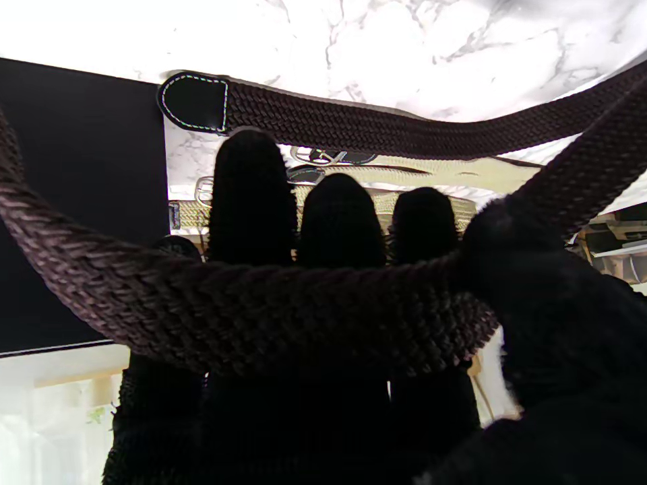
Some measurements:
Input: Need to know the nearer one: the spot at pixel (15, 248) or the spot at pixel (428, 79).
Output: spot at pixel (15, 248)
Input: Need to know the nearer one: the spot at pixel (80, 77) or the spot at pixel (251, 166).
Output: spot at pixel (251, 166)
Input: Need to know the nearer one: the spot at pixel (631, 255) or the spot at pixel (201, 138).
Output: spot at pixel (201, 138)
Input: How far is the spot at pixel (521, 69) from me, looking through this camera in centimetres?
Output: 25.2
Input: Measure how far the spot at pixel (631, 255) and the spot at pixel (428, 79) are from each other. Use centimetres.
Output: 284.6
